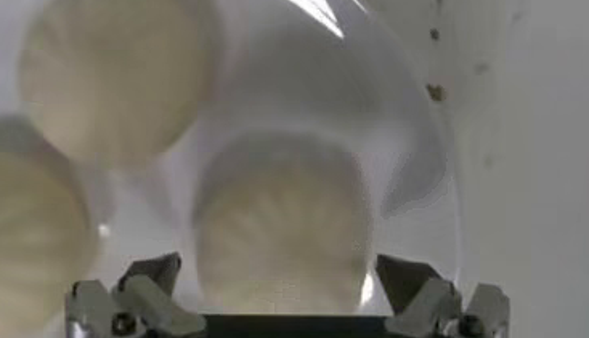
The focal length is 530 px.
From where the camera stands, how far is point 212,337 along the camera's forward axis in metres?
0.154

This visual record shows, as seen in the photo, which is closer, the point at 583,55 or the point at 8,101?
the point at 8,101

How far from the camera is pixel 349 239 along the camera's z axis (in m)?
0.257

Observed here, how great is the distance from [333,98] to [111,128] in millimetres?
105

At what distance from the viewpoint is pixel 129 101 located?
0.233 metres

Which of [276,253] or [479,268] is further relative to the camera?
[479,268]

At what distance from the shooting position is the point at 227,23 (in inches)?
9.38

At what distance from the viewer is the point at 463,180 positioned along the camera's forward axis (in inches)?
10.85

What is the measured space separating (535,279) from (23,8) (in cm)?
28.5

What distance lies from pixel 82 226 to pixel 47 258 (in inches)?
0.83

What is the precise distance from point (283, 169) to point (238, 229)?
0.035 meters

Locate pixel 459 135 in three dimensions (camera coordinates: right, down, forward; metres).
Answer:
(0.083, -0.018, 0.274)

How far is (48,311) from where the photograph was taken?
0.233 m

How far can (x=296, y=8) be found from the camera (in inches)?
9.59

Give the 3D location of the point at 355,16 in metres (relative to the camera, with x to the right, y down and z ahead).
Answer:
(0.028, -0.072, 0.248)

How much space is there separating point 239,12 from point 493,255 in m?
0.179

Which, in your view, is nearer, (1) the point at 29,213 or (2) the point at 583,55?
(1) the point at 29,213

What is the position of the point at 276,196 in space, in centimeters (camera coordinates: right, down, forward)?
(-0.9, 1.2, 24.5)

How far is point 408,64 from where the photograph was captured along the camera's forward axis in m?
0.254

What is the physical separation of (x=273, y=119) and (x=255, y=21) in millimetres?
46

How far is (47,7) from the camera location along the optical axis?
0.718 feet
